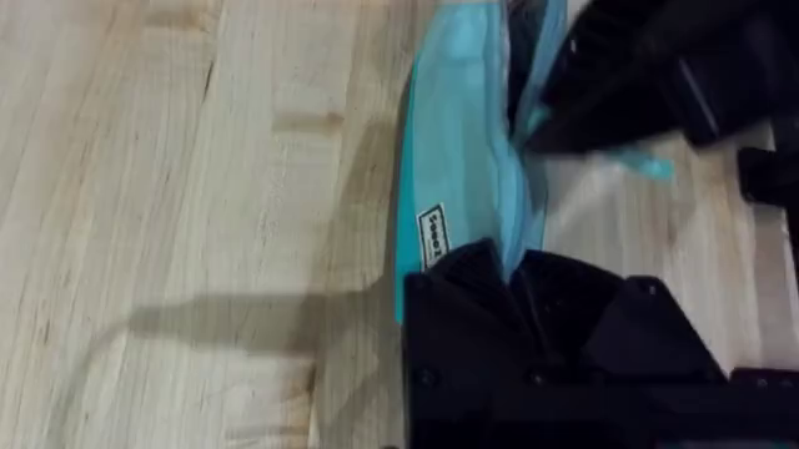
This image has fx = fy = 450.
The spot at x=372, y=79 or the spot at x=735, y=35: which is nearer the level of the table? spot at x=372, y=79
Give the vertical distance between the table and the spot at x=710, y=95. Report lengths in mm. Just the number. 199
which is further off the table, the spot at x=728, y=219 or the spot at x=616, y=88 spot at x=616, y=88
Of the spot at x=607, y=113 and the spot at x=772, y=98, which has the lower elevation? spot at x=607, y=113
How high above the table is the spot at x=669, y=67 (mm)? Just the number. 199
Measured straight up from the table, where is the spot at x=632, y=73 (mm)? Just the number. 191
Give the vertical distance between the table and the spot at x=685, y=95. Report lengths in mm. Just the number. 196
